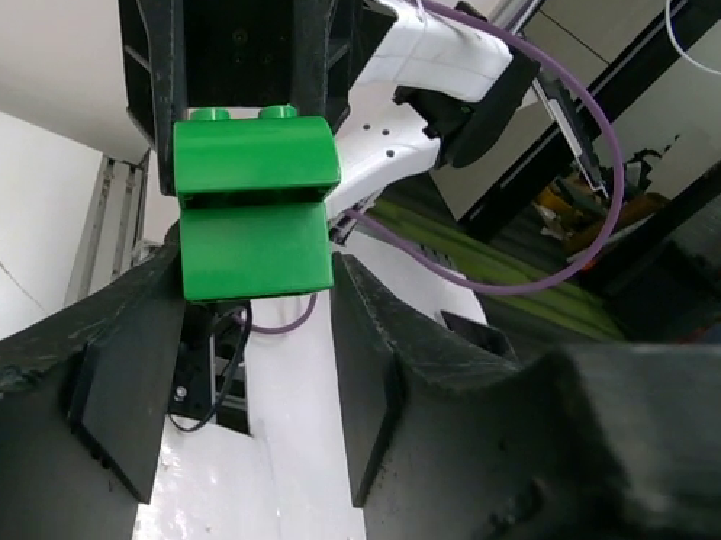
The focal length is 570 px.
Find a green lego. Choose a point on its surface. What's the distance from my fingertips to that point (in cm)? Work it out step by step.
Where the fingertips would meet: pixel (253, 265), depth ≈ 14.9 cm
Green lego: pixel (253, 177), depth ≈ 11.0 cm
Ahead = object depth − fingertip depth = 11.0 − 14.9 = -3.9 cm
Right of the fingertips ≈ 0.1 cm
Down from the fingertips ≈ -2.1 cm
Total distance = √(ahead² + right² + down²) = √((-3.9)² + 0.1² + (-2.1)²) = 4.4 cm
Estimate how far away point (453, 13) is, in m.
0.428
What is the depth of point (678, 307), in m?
3.723
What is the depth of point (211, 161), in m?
0.110
